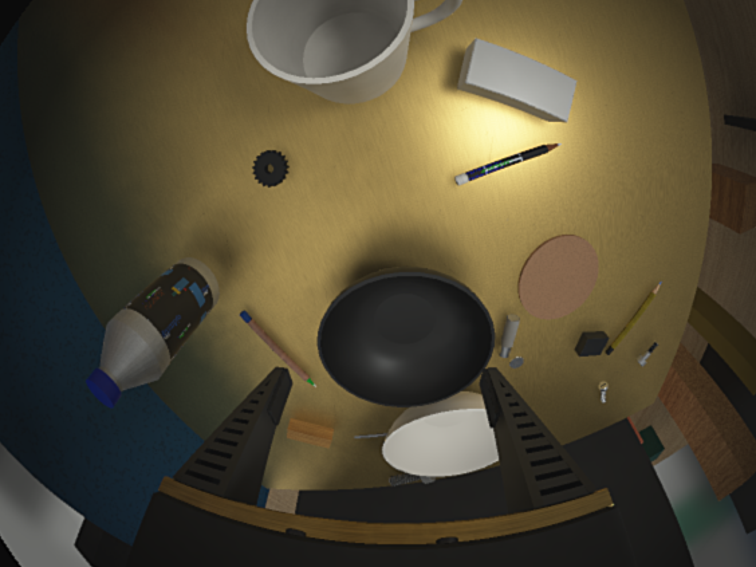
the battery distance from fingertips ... 22 cm.
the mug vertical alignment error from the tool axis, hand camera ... Up: 18 cm.
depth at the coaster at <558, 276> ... 26 cm.
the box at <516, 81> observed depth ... 15 cm.
